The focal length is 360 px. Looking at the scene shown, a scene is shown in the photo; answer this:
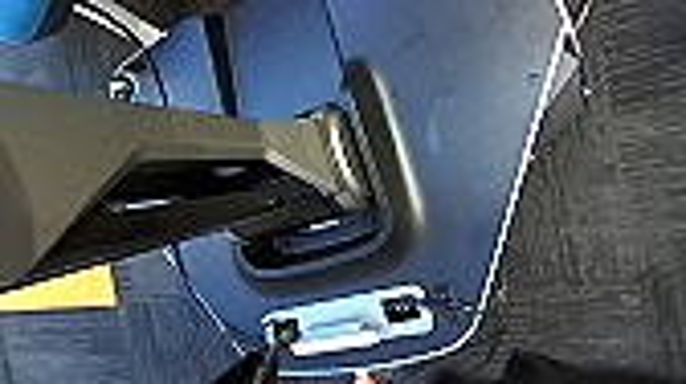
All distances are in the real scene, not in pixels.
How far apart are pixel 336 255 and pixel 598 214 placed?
0.482m

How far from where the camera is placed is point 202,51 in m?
0.545

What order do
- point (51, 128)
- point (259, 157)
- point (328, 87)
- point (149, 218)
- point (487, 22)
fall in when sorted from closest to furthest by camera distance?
1. point (51, 128)
2. point (149, 218)
3. point (259, 157)
4. point (487, 22)
5. point (328, 87)

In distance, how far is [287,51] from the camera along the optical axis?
0.524 m

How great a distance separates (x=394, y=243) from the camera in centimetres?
42.3

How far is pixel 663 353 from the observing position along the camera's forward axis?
1.959 ft

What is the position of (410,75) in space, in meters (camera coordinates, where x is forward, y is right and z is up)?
(0.417, 0.090, 0.140)

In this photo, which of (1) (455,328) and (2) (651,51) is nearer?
(1) (455,328)

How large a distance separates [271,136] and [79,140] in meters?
0.159

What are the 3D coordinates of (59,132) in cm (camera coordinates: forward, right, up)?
(15.2, -11.8, 2.7)

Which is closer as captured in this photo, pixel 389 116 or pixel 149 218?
pixel 149 218

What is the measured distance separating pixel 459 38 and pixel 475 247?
0.760ft

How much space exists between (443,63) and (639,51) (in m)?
0.399

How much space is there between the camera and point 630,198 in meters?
0.587

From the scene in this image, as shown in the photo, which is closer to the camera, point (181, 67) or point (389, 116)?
point (389, 116)

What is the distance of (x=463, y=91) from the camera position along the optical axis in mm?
395

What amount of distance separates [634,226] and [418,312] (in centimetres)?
44.9

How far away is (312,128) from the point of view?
356 mm

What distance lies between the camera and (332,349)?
42.2cm

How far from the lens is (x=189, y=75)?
555 millimetres

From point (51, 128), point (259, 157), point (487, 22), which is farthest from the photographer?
point (487, 22)

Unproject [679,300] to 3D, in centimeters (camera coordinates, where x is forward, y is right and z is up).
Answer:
(57.9, 56.8, -17.2)

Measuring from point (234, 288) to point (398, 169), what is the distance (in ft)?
0.947
